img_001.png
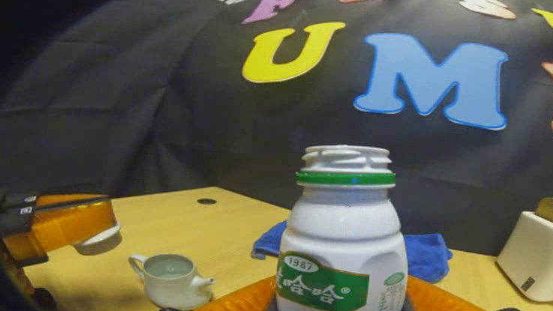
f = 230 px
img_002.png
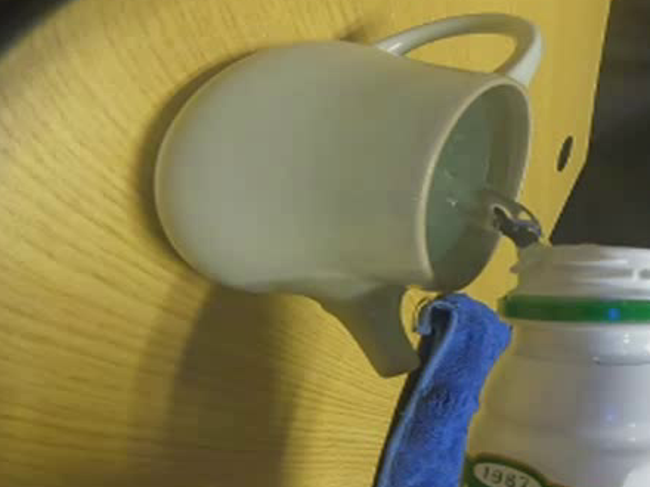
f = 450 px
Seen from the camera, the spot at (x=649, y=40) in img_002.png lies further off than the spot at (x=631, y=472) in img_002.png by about 460 millimeters.
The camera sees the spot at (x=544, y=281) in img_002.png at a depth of 78 millimeters.
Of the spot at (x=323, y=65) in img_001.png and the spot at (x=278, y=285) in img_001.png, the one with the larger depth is the spot at (x=323, y=65) in img_001.png.
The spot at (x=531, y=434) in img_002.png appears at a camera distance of 67 millimeters.
